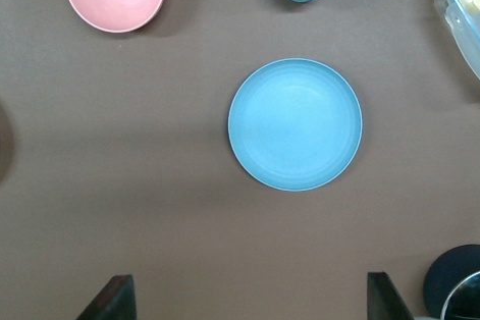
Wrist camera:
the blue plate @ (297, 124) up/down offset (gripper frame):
up 2.5 cm
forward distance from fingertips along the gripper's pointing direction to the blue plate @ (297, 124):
44.0 cm
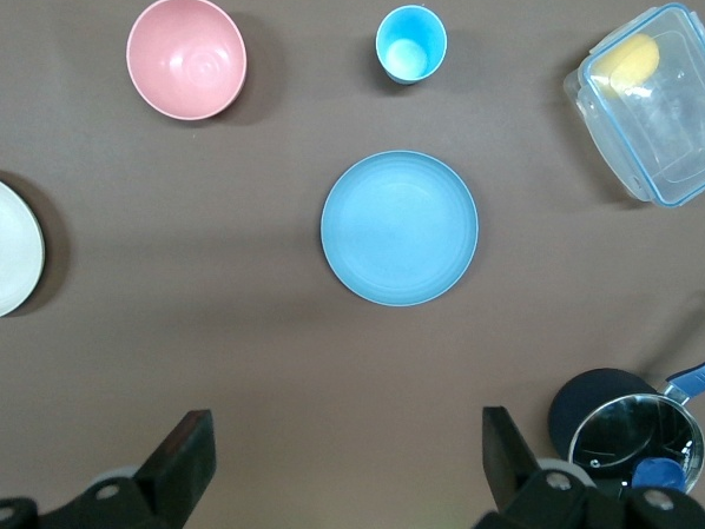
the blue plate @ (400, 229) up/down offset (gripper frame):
up 3.4 cm
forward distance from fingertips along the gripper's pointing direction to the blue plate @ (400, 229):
43.3 cm
